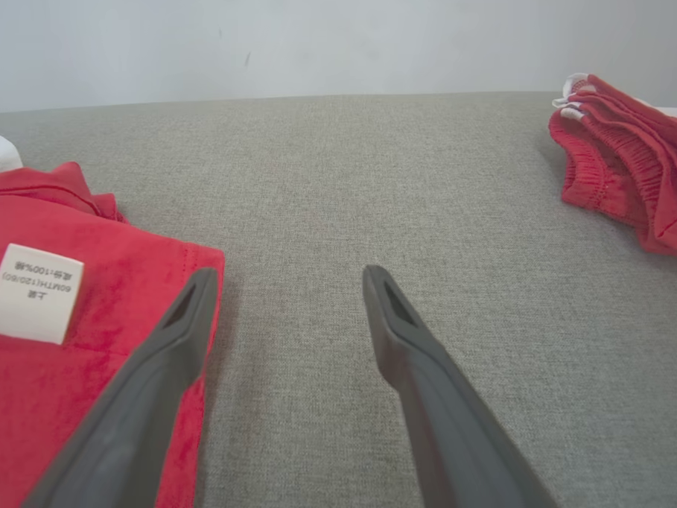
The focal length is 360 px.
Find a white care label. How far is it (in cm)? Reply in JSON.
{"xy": [36, 287], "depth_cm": 12.7}
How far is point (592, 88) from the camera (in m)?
0.240
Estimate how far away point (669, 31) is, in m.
0.450
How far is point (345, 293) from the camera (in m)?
0.188
